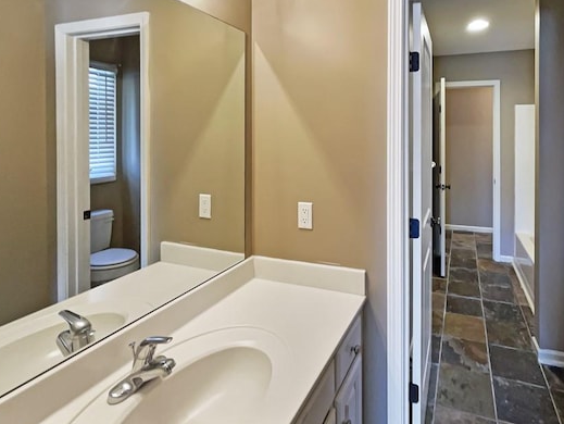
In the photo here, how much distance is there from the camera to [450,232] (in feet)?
20.2

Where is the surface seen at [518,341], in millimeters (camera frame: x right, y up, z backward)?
(1753, -960, -2805)

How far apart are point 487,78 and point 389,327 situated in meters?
4.42

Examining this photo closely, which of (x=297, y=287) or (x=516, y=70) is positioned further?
(x=516, y=70)

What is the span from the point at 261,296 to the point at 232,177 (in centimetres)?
53

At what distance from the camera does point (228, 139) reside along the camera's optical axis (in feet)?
5.42

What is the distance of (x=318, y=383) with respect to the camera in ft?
3.35

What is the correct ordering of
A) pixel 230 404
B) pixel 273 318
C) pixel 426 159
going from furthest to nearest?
pixel 426 159 → pixel 273 318 → pixel 230 404

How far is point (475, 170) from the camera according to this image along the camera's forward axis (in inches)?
237

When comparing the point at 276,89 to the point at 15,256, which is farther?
the point at 276,89

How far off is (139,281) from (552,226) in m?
2.56

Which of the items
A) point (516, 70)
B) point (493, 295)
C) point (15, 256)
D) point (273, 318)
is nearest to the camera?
point (15, 256)

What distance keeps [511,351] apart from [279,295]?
6.75 ft

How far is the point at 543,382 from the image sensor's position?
92.2 inches

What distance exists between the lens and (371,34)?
1.49m

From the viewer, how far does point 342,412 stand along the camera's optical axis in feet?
4.18

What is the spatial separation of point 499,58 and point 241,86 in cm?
439

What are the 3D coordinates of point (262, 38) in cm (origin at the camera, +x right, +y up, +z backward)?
(-9, 79, -169)

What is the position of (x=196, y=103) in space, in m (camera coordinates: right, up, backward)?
(-0.34, 0.43, -1.49)

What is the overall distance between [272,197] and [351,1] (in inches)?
34.6

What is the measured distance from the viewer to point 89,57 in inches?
38.6

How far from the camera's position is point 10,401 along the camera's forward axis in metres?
0.76

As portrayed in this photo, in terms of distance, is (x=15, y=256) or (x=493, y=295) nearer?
(x=15, y=256)
